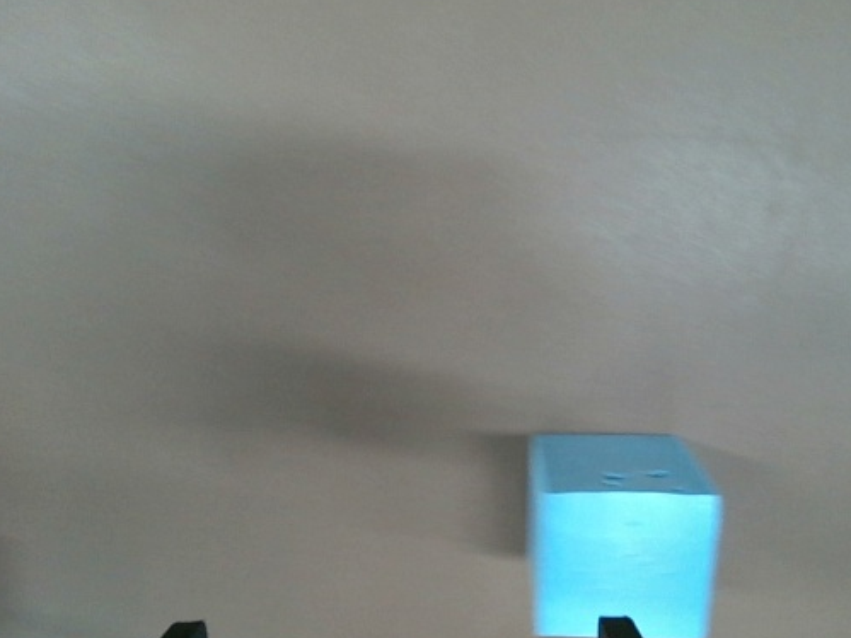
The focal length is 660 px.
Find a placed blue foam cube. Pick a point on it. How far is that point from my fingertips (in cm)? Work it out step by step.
Where the fingertips would meet: pixel (404, 630), depth ≈ 16.4 cm
Placed blue foam cube: pixel (626, 507), depth ≈ 23.0 cm
Forward = object depth - fingertip depth = 23.0 - 16.4 = 6.6 cm
Right of the fingertips ≈ 7.3 cm
Down from the fingertips ≈ -1.9 cm
Straight-line distance = √(forward² + right² + down²) = √(6.6² + 7.3² + (-1.9)²) = 10.0 cm
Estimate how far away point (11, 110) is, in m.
0.26
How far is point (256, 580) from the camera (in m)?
0.31
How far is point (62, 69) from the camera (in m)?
0.25
